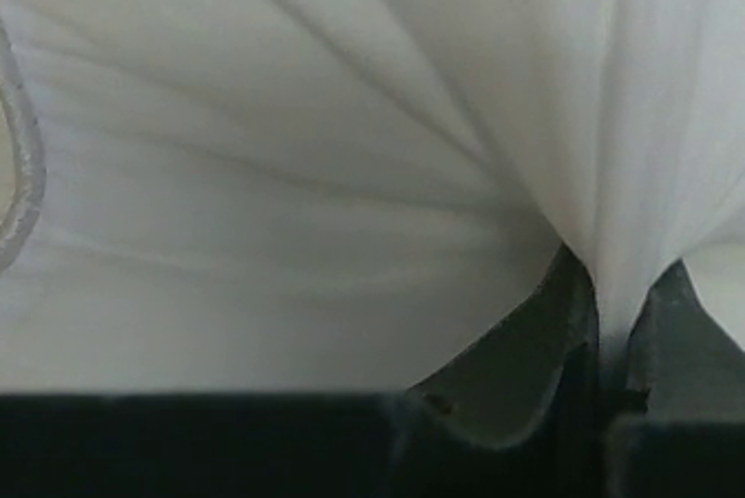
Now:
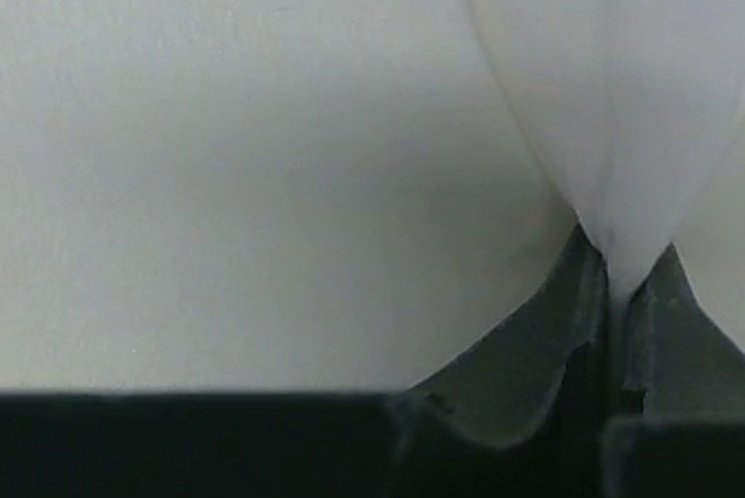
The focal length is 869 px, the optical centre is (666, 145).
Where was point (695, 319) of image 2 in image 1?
on the gripper
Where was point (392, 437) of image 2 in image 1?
on the gripper
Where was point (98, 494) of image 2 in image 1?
on the gripper
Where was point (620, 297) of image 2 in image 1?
on the gripper
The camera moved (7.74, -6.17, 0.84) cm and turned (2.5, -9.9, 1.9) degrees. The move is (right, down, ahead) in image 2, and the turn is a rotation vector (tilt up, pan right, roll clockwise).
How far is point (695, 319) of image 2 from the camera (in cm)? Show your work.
Same point in image 1: it moves with the camera, so can't triangulate
Depth by eye ~ 10.3 cm
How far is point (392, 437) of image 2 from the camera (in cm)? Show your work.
Same point in image 1: it moves with the camera, so can't triangulate
Depth by eye ~ 3.5 cm
